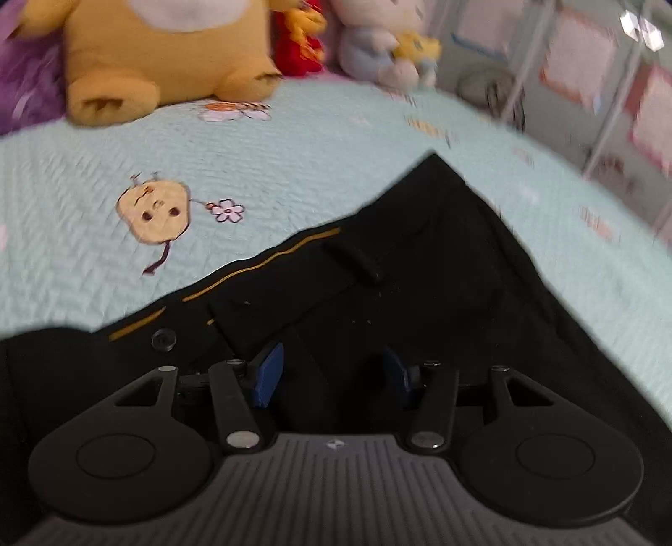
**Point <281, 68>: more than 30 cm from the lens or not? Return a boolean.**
True

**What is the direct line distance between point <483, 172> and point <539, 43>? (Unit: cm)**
Around 178.0 cm.

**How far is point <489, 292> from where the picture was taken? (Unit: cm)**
Around 20.4 cm.

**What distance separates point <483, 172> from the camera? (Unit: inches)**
Around 19.2 in.

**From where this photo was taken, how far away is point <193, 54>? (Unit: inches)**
Around 13.6 in.

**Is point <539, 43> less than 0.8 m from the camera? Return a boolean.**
False

